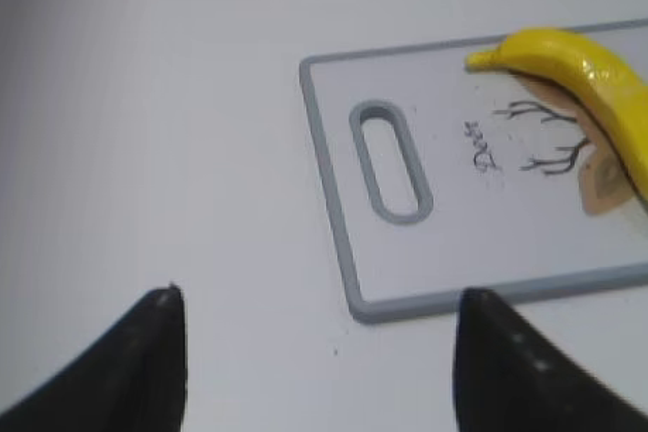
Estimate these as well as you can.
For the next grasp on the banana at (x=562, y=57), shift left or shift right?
right
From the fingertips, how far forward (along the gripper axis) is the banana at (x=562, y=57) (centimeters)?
39.3 cm
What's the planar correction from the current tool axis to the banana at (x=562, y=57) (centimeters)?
17.9 cm to the right and 3.6 cm down
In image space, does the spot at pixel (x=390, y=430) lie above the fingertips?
no
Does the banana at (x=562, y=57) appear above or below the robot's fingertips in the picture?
above
